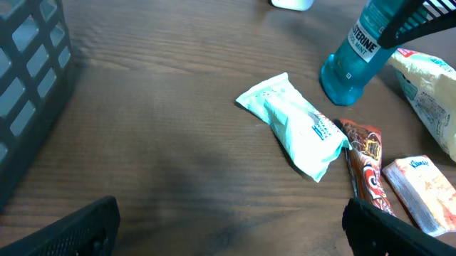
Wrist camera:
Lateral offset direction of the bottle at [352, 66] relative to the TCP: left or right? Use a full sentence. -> With the gripper as reference, the bottle at [352, 66] sits to the right.
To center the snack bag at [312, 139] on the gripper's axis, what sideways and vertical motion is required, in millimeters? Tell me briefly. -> Move 83 mm right and 38 mm down.
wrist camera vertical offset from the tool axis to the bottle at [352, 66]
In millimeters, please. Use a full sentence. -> In the gripper frame, the vertical correction needed to align with the bottle at [352, 66] is 18 mm up.
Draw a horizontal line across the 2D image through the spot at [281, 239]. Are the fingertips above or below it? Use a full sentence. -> The fingertips appear above the spot at [281, 239] in the 2D image.
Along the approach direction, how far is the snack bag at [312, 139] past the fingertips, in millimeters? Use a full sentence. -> Along the gripper's pointing direction, the snack bag at [312, 139] lies ahead of the fingertips by 131 mm.
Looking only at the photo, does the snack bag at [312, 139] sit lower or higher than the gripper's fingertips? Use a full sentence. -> In the photo, the snack bag at [312, 139] appears higher than the gripper's fingertips.
